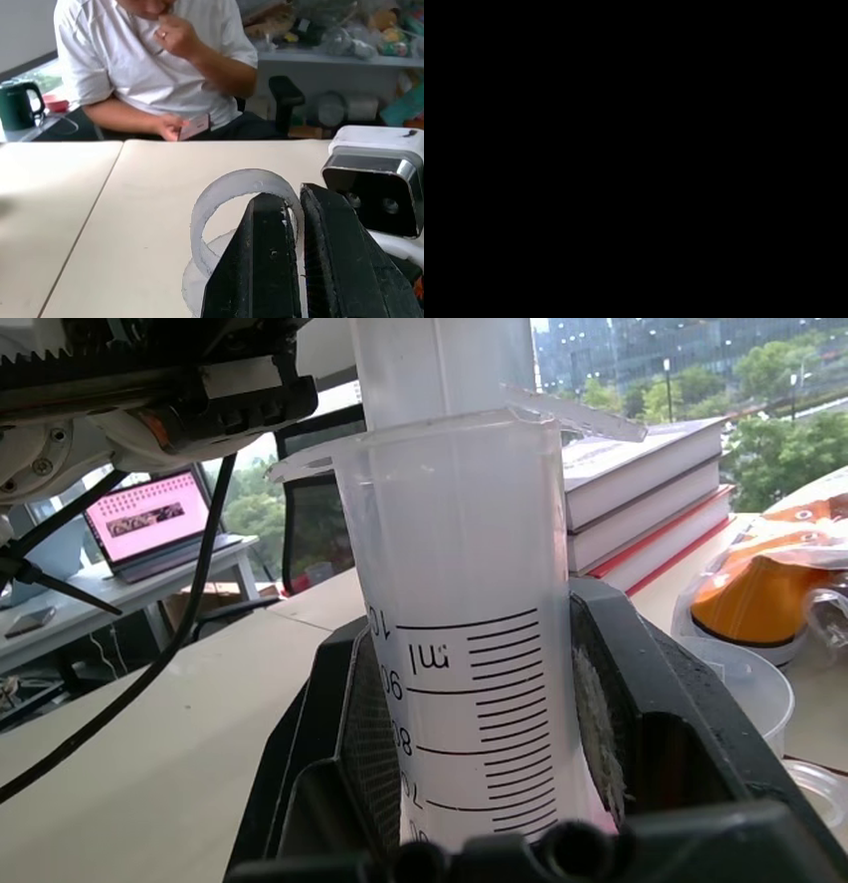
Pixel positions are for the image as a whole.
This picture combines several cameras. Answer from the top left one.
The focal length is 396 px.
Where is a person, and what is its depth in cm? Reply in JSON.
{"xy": [149, 39], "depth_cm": 97.0}
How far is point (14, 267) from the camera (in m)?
0.41
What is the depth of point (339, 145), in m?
0.18
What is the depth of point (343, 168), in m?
0.17
